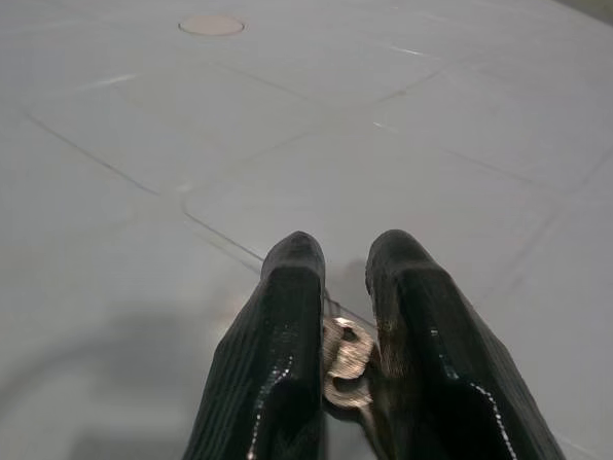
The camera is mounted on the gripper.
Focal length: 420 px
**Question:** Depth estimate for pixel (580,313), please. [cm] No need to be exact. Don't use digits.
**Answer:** Thirteen centimetres

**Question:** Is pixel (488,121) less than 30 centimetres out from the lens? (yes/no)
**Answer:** Yes

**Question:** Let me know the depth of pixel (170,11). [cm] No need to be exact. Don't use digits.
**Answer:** Thirty-four centimetres

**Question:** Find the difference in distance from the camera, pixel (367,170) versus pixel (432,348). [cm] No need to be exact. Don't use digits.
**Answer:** Twelve centimetres

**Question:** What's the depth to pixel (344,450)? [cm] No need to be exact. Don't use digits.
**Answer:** Nine centimetres

